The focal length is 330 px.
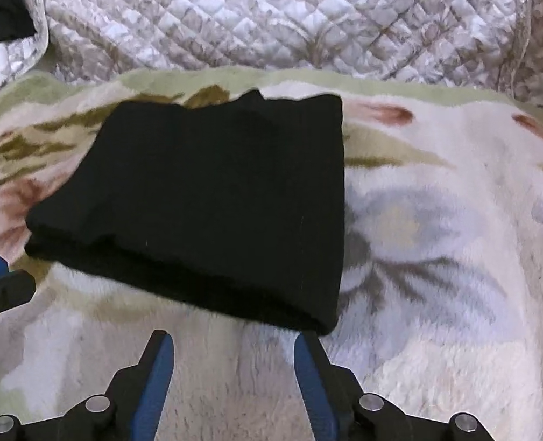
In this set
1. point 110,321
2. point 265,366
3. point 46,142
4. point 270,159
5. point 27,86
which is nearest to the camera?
point 265,366

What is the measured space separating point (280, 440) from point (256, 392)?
0.075ft

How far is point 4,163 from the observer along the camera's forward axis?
248mm

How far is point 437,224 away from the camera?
0.175 m

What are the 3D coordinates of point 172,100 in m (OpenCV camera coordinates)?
(-0.102, -0.130, 0.325)

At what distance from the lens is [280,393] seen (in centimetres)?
11.9

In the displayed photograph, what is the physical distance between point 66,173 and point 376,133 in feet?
0.867

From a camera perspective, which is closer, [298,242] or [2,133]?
[298,242]

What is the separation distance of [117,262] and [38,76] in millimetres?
420

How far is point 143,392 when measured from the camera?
7.4cm

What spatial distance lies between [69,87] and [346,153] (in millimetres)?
436

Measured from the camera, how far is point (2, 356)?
0.142 metres

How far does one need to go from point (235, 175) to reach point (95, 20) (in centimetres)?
39.3

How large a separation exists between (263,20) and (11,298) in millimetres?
374

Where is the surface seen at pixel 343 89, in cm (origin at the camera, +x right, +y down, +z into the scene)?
(7.3, -12.9, 30.2)

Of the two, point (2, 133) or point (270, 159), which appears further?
point (2, 133)

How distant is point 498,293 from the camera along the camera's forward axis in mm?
139

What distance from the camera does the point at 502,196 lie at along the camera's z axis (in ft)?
0.616

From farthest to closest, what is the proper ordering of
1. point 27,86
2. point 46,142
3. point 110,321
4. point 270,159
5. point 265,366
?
1. point 27,86
2. point 46,142
3. point 270,159
4. point 110,321
5. point 265,366

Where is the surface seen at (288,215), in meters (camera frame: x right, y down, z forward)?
(0.008, -0.002, 0.155)

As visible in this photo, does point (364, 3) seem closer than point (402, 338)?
No

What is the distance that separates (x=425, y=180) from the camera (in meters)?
0.199

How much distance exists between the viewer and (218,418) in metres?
0.113
